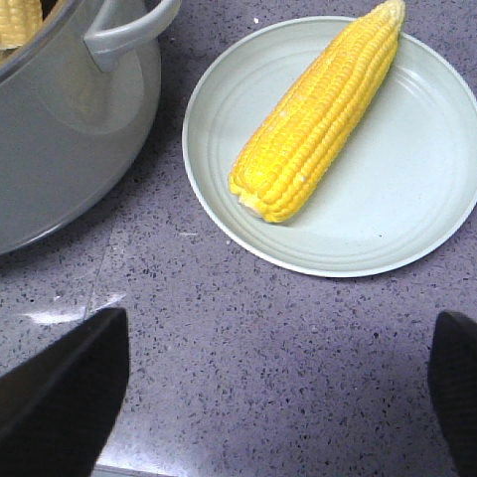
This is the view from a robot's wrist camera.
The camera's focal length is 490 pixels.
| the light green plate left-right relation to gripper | Right. |
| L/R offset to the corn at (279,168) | 2 mm to the left. |
